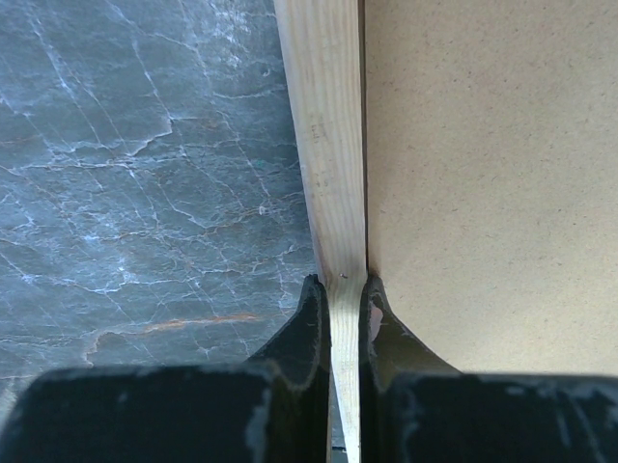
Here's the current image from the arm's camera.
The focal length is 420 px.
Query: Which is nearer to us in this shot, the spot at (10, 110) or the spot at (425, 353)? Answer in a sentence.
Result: I'd say the spot at (425, 353).
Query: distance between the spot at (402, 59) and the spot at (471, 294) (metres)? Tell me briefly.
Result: Roughly 0.100 metres.
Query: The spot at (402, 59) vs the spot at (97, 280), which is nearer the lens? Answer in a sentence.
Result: The spot at (402, 59) is nearer the lens.
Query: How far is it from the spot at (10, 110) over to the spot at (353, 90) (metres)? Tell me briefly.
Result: 0.092 metres or so.
